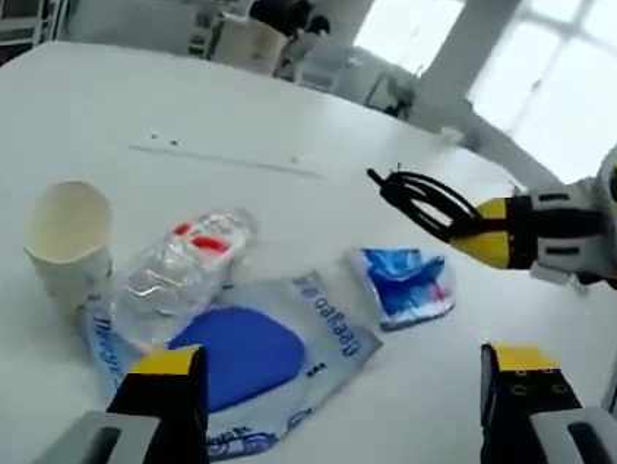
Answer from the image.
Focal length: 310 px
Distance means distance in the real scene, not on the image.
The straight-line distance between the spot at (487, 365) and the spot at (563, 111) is 100 in.
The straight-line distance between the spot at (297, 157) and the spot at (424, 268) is 11 in.
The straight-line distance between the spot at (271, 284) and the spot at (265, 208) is 5 in.
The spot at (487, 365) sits 4 in from the camera.
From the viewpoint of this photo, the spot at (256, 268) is 12 in away.
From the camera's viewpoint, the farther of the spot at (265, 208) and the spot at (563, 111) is the spot at (563, 111).
